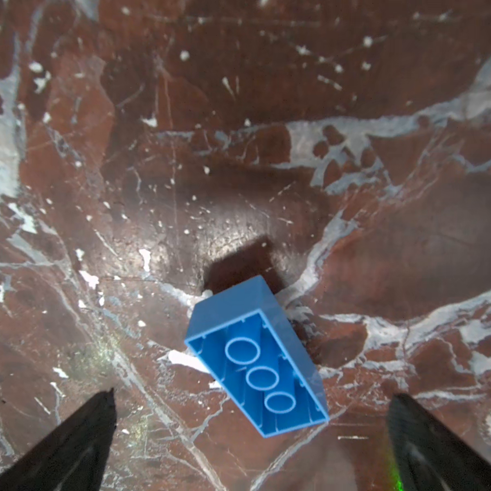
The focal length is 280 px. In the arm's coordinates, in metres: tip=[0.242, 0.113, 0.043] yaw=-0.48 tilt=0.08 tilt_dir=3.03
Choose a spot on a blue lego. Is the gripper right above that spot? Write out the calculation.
Blue lego: pixel (242, 340)
Spot straight below the gripper: (247, 368)
Error right in the image ≈ -0.001 m
Error up in the image ≈ 0.015 m
Image right, in the arm's axes = (cos(yaw), sin(yaw)) = (cos(-0.48), sin(-0.48)) = (0.887, -0.462)
Image up, in the arm's axes = (-sin(yaw), cos(yaw)) = (0.462, 0.887)
Move = error right × image right + error up × image up = -0.001 × (0.887, -0.462) + 0.015 × (0.462, 0.887) = (0.006, 0.014) m
Target = tip + move = (0.242, 0.113) + (0.006, 0.014) = (0.248, 0.127) m
Length of the move = √(0.006² + 0.014²) = 0.015 m
Lined up (within 0.02 m)? 0.015 < 0.02, so yes
